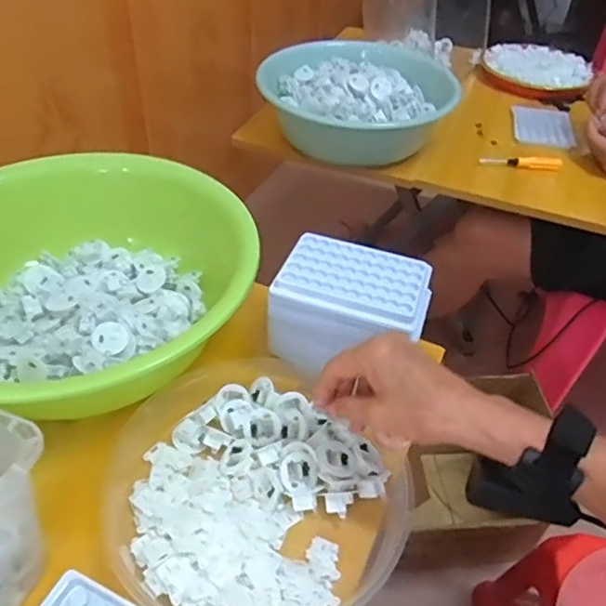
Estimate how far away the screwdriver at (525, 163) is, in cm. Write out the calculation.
Opposite edges: (478, 161), (562, 164)
Real size across the view ≈ 12.9 cm
Apparent size = √((562 - 478)² + (164 - 161)²) = 84 px
Focal length ≈ 570 px
Distance from the camera = focal length · real size / apparent size = 570 · 12.9 / 84 = 87.5 cm
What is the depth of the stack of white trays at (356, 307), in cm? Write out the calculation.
Opposite edges: (267, 304), (429, 304)
Real size across the view ≈ 15.4 cm
Apparent size = 429 - 267 = 162 px
Distance from the camera = focal length · real size / apparent size = 570 · 15.4 / 162 = 54.2 cm
